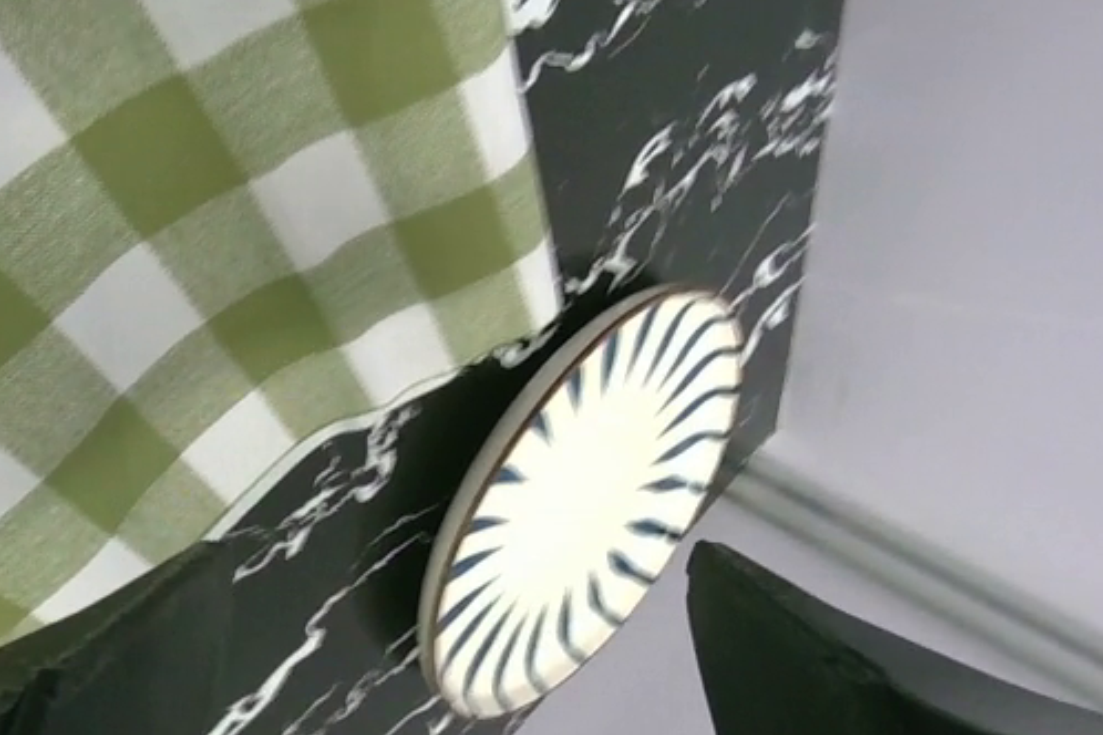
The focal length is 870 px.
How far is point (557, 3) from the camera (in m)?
0.230
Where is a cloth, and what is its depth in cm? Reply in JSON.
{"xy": [133, 193], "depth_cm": 16.6}
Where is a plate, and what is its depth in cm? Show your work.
Location: (581, 492)
Endpoints: (448, 703), (708, 294)
Size in the image = sqrt((708 - 448)**2 + (703 - 294)**2) = 485 px
True size ~ 19.3 cm
Depth = focal length * true size / size in the image = 870 * 19.3 / 485 = 34.6 cm
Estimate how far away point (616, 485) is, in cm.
39.2
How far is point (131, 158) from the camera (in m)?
0.161
